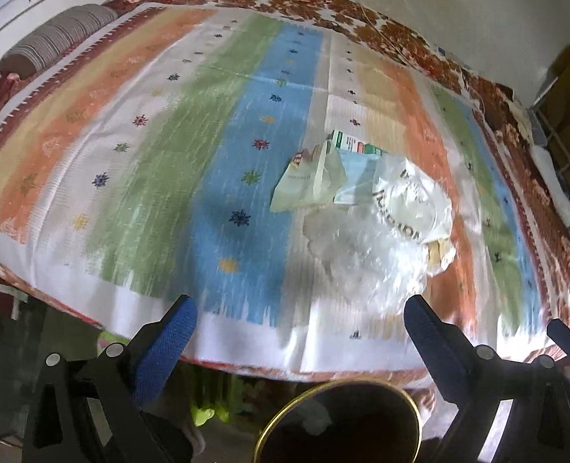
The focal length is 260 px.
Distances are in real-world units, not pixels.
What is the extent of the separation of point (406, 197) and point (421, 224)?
38 millimetres

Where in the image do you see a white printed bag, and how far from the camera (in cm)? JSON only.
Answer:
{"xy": [413, 202], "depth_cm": 28.1}

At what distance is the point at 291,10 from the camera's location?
65.3 centimetres

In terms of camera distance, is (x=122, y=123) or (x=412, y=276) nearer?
(x=412, y=276)

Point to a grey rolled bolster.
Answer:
(58, 39)

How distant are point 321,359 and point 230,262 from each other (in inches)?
5.45

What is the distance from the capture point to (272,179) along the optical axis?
0.32m

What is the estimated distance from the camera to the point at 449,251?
0.27 m

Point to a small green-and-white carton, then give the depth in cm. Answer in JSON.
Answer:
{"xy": [355, 145], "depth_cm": 35.8}

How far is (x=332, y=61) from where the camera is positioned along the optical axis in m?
0.52

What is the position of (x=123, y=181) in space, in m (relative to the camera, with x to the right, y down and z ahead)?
(-0.198, -0.059, 0.264)

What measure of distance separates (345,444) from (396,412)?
0.17 meters

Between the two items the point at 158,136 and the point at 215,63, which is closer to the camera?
the point at 158,136

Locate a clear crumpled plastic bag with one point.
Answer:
(363,261)

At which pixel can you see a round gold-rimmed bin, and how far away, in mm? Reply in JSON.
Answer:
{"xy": [338, 441], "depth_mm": 391}

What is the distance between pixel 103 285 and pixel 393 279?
290mm

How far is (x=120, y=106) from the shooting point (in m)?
0.31

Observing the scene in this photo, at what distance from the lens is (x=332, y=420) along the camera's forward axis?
1.453 feet

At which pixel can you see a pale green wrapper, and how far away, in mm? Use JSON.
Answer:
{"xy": [309, 181], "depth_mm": 274}

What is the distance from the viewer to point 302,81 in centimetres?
44.1

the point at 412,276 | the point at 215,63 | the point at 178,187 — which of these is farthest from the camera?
the point at 215,63

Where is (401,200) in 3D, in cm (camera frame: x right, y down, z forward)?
(13.6, -3.7, 27.8)

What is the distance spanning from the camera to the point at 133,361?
65 millimetres
